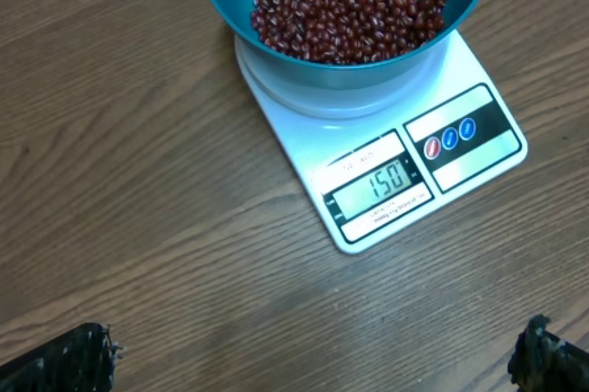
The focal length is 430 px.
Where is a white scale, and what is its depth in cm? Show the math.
Pixel: (394, 144)
Endpoints: (286, 151), (470, 50)
Size in pixels = √((470 - 286)² + (151 - 50)²) = 210 px
True size ≈ 15.1 cm
Distance from the camera = focal length × true size / size in pixels = 430 × 15.1 / 210 = 30.9 cm
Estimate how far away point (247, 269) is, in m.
0.300
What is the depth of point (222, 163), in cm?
31.7
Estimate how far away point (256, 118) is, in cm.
32.4
